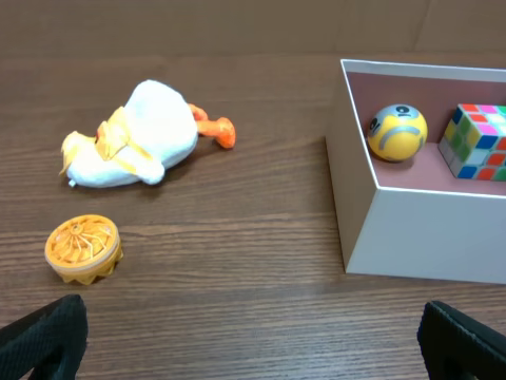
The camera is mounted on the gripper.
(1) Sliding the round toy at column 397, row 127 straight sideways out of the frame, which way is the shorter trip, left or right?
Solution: right
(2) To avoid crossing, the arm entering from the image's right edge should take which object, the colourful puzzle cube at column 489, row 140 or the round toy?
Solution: the colourful puzzle cube
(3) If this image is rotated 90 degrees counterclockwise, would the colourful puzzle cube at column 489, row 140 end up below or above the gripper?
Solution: above
